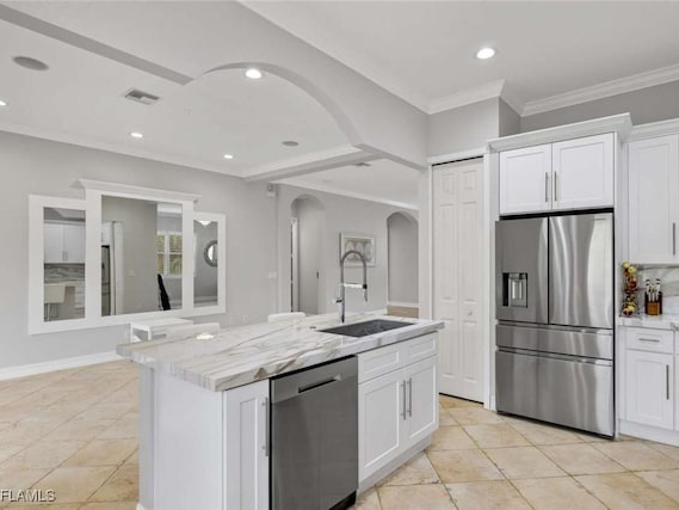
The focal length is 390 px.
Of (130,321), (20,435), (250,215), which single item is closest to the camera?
(20,435)

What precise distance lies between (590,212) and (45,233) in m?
5.63

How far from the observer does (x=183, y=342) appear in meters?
2.16

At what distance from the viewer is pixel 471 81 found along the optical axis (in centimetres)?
342

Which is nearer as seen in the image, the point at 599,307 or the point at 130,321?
the point at 599,307

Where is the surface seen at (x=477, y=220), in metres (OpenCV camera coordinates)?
(1.29, -0.32, 3.61)

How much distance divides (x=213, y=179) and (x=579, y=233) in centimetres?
522

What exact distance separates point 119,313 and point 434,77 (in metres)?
4.78

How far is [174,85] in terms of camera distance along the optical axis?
347 centimetres

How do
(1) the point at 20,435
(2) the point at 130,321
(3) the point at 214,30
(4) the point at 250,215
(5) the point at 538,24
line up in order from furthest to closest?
(4) the point at 250,215 → (2) the point at 130,321 → (1) the point at 20,435 → (5) the point at 538,24 → (3) the point at 214,30

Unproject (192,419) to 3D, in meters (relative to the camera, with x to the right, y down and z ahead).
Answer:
(-0.60, 0.68, 1.64)

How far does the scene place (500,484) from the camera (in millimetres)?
2331

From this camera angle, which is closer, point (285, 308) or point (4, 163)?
point (4, 163)

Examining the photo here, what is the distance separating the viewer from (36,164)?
4.70 m

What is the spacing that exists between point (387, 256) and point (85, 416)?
7424 millimetres

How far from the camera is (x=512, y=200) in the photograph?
3314 mm

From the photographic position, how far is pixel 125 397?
3.93 metres

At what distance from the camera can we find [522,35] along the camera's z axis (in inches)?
108

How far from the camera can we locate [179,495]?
1721mm

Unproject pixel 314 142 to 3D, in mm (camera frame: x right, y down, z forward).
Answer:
(-318, -1450, 5094)

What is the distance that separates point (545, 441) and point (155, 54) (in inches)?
137

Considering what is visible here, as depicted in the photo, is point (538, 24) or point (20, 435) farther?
point (20, 435)

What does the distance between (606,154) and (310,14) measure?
2335 millimetres
